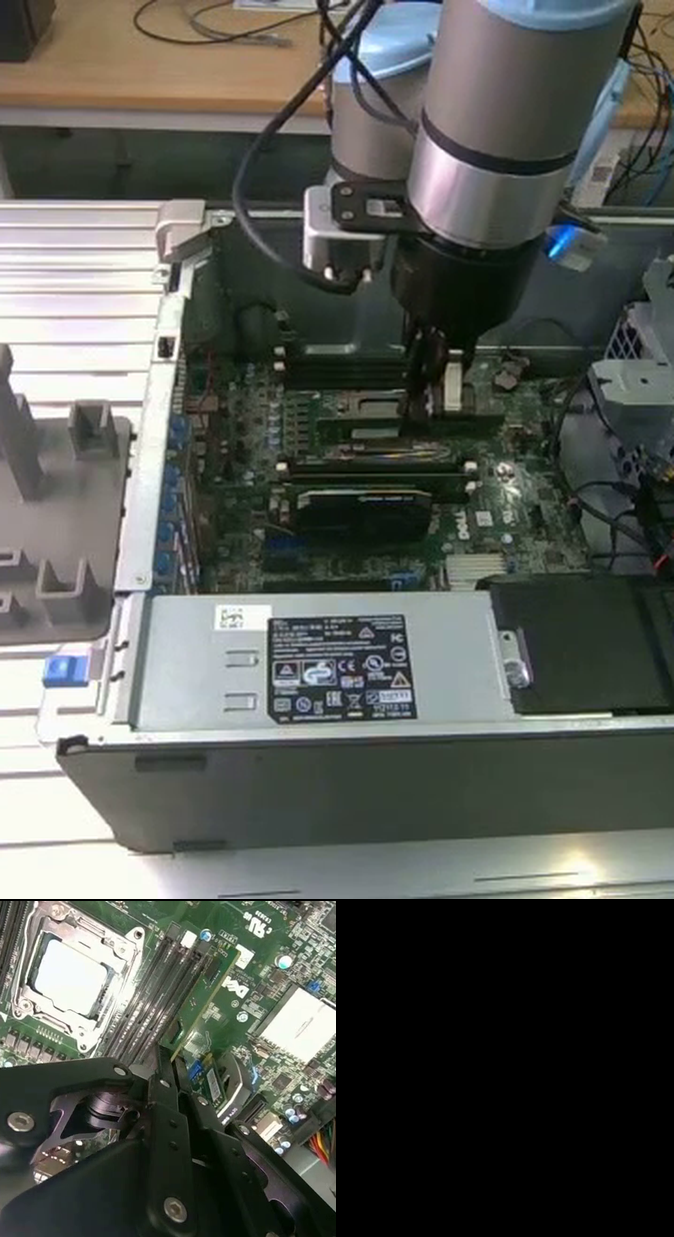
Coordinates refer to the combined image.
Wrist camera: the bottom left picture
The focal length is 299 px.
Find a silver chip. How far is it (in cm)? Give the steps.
Location: (71, 976)
Endpoints: (39, 964), (98, 994)
Apparent span = √((98 − 39)² + (994 − 964)²) = 66 px
Actual span ≈ 4.5 cm
Distance from the camera = focal length × actual span ÷ apparent span = 299 × 4.5 ÷ 66 = 20.4 cm
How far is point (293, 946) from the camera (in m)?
0.191
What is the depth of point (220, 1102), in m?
0.176
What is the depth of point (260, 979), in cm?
20.4
